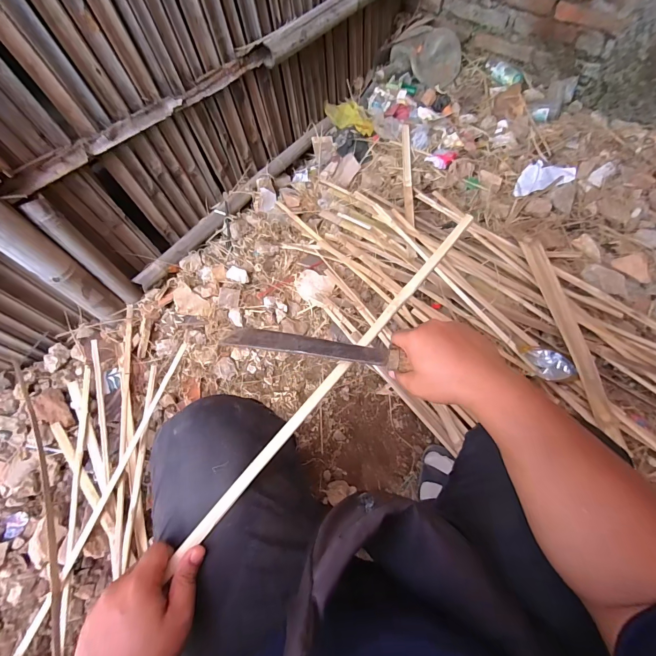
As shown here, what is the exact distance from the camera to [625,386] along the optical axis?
77.7 centimetres

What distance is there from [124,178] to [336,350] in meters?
0.72

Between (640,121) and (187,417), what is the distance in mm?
1547

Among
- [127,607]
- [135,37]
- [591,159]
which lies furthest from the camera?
[591,159]

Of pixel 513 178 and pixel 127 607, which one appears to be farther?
pixel 513 178

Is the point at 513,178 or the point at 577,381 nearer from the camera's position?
the point at 577,381

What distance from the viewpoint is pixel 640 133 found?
3.413 ft

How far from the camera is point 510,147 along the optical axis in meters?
1.09

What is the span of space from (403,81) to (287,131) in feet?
1.65

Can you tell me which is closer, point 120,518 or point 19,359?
point 120,518

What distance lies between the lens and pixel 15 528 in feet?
2.33

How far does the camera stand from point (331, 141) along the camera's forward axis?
3.816ft

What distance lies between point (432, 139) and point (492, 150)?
0.19 metres

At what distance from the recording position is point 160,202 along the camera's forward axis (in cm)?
88.3

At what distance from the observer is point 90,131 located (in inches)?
27.52

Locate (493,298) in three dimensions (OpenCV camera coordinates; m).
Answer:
(0.414, -0.073, 0.853)

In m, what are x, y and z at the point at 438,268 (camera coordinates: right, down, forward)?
(0.280, -0.150, 0.863)

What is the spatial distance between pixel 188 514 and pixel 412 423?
55.8 cm

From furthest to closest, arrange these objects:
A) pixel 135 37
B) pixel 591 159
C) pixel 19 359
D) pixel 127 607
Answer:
pixel 591 159
pixel 19 359
pixel 135 37
pixel 127 607

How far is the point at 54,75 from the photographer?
0.62 meters

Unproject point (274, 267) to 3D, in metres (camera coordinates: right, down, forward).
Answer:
(-0.150, -0.170, 0.966)

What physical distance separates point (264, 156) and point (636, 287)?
1086 mm

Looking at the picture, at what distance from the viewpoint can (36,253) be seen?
0.70 metres
